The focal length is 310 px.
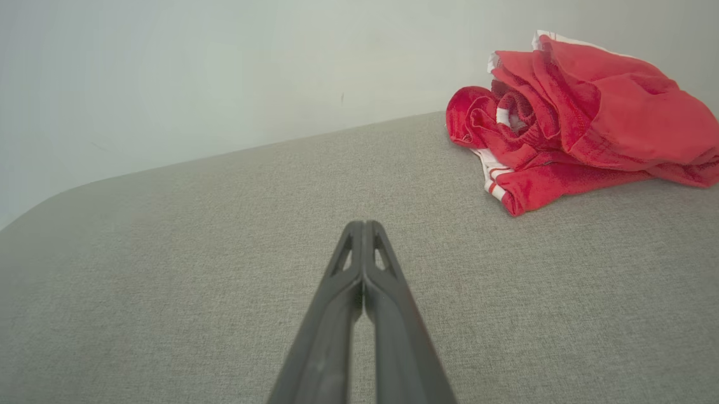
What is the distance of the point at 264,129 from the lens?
62.6 centimetres

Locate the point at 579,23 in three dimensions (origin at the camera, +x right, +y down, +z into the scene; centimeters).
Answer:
(35.0, -28.5, 46.8)

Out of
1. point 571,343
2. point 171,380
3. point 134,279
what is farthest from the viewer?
point 134,279

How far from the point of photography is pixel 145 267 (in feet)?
0.945

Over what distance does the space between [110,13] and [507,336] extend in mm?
719

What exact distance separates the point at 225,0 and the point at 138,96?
0.863 feet

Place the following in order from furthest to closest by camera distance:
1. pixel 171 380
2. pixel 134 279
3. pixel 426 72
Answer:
pixel 426 72
pixel 134 279
pixel 171 380

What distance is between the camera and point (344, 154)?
1.210 feet

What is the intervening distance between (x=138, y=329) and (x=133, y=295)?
0.125ft

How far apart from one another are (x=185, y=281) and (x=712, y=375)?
338 millimetres

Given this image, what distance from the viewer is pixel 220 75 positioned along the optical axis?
0.566 m

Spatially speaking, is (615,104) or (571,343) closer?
(571,343)

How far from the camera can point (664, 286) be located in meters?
0.170

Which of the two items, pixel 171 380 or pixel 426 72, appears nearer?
pixel 171 380

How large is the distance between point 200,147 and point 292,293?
54.5cm

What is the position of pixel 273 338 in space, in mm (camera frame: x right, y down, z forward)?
(-56, 89, 209)

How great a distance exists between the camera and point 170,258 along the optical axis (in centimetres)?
28.8

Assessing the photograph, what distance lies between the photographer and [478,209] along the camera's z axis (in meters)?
0.245

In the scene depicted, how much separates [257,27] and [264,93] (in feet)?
0.364

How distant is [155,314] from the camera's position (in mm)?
246

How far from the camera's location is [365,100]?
1.892 ft

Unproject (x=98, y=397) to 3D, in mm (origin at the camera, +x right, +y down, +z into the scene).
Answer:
(-176, 132, 212)

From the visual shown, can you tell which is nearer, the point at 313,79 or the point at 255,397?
the point at 255,397
